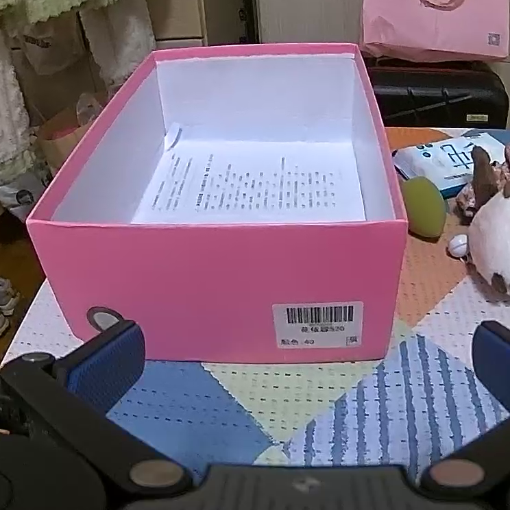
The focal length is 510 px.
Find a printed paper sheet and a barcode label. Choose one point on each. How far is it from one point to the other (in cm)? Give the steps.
Printed paper sheet: pixel (250, 188), depth ≈ 46.3 cm
Barcode label: pixel (319, 325), depth ≈ 28.0 cm
Offset in the image plane ≈ 10.0 cm
Depth offset = 46.3 − 28.0 = 18.3 cm
Total distance = √(offset in the image plane² + depth offset²) = √(10.0² + 18.3²) = 20.9 cm
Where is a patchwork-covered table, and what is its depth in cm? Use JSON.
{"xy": [229, 400], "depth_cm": 28.3}
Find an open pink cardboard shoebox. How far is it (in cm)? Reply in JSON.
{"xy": [223, 284], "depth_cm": 26.2}
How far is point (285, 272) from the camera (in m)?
0.256
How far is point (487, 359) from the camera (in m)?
0.123
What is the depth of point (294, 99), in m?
0.497
